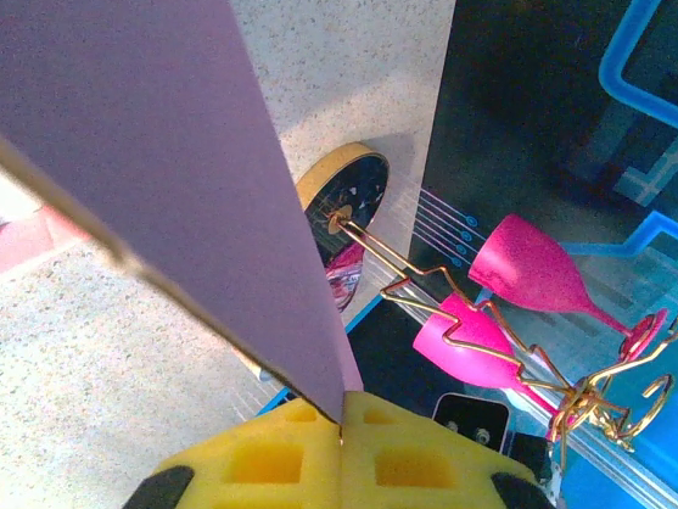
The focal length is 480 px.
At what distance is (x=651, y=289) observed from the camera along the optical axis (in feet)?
1.664

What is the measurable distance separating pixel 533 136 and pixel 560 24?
12.0 centimetres

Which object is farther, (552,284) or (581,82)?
(552,284)

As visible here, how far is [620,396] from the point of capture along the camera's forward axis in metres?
0.661

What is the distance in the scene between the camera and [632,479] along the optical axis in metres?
0.730

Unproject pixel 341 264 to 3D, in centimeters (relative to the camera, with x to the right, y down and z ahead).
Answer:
(0.3, 1.2, 55.0)

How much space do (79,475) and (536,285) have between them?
0.481 m

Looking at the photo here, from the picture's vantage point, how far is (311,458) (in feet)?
0.219

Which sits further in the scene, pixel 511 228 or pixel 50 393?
pixel 511 228

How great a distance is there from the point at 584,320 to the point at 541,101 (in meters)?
0.314

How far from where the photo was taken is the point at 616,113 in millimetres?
407

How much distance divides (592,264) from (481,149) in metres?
0.184

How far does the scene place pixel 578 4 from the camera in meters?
0.368

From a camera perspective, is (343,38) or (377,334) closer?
(343,38)

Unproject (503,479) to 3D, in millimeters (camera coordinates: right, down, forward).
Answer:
(21, 29, 61)

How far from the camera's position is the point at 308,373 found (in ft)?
0.233

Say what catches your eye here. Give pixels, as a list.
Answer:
- pink panel (129,111)

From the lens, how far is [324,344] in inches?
3.12
